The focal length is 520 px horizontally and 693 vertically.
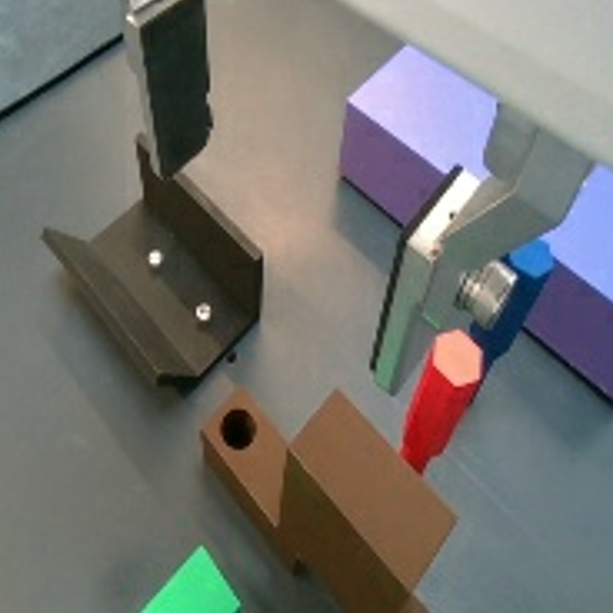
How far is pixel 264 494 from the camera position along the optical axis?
0.877 ft

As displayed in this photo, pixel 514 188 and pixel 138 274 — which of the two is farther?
pixel 138 274

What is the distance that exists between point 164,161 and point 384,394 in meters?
0.210

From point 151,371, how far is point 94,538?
3.06 inches

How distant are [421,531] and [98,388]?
0.716ft

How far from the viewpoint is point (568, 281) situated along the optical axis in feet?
1.082

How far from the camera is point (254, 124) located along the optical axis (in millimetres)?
450

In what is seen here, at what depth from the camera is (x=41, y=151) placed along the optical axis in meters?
0.417

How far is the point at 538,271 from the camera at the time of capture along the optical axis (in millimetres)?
260

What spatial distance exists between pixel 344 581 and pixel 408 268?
0.145 metres

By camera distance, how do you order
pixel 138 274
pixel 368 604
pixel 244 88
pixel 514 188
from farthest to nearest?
1. pixel 244 88
2. pixel 138 274
3. pixel 368 604
4. pixel 514 188

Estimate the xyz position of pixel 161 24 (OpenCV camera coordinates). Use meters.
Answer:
(-0.040, -0.058, 0.143)

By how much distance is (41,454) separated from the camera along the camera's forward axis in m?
0.296

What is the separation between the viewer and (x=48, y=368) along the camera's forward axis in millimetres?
325

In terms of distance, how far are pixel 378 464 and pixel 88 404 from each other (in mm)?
199

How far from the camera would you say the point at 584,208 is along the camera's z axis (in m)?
0.351

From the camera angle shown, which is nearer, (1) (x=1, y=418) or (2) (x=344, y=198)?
(1) (x=1, y=418)

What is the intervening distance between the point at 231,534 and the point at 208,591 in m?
0.045

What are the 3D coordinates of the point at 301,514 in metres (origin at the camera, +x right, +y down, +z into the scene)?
(-0.002, 0.069, 0.227)

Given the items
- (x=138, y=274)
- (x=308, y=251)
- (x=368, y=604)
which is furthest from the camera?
(x=308, y=251)

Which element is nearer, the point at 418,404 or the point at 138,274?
the point at 418,404

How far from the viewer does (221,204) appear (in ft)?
1.326

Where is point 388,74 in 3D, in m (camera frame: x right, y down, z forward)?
(0.060, -0.129, 0.403)
